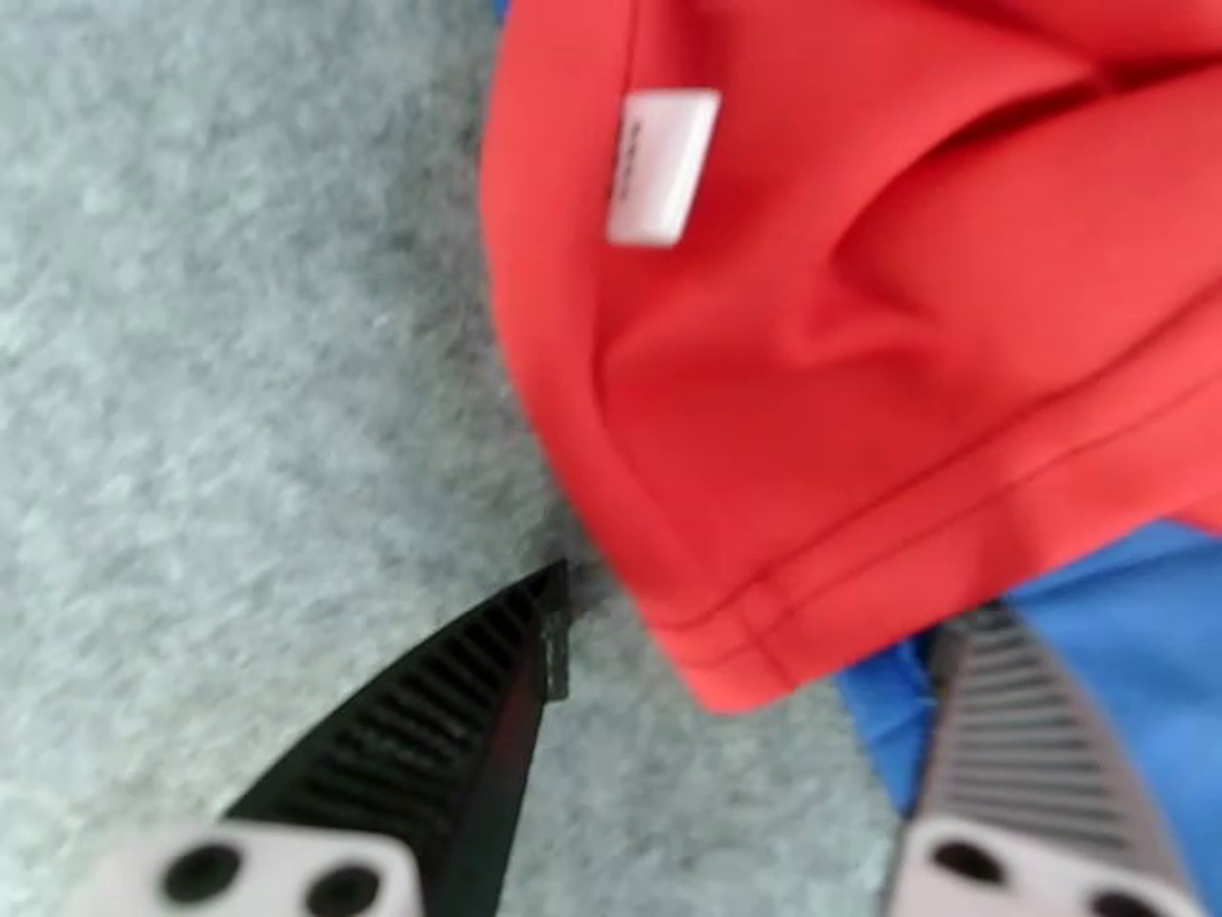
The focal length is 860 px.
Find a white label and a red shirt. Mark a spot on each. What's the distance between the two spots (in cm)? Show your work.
White label: pixel (663, 167), depth ≈ 10.4 cm
Red shirt: pixel (860, 285), depth ≈ 10.7 cm
Gap in the image plane ≈ 2.8 cm
Depth gap = 10.7 − 10.4 = 0.3 cm
Straight-line distance = √(gap in the image plane² + depth gap²) = √(2.8² + 0.3²) = 2.8 cm
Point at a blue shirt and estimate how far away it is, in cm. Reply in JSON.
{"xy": [1146, 595], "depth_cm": 11.4}
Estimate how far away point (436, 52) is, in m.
0.118
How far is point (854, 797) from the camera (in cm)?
13.0
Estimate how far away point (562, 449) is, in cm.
11.9
